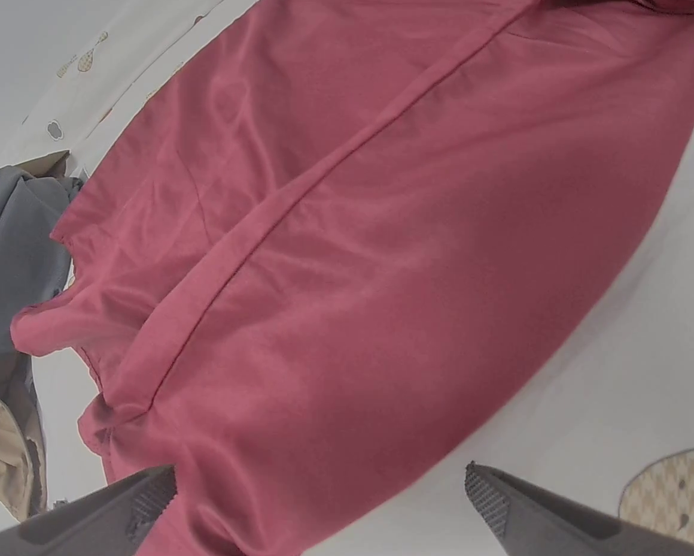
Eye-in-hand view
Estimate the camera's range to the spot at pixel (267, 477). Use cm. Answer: Close to 9.1 cm.
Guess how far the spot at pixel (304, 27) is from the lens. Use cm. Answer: That's 19.5 cm.
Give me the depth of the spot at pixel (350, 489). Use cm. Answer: The spot at pixel (350, 489) sits about 8.5 cm away.
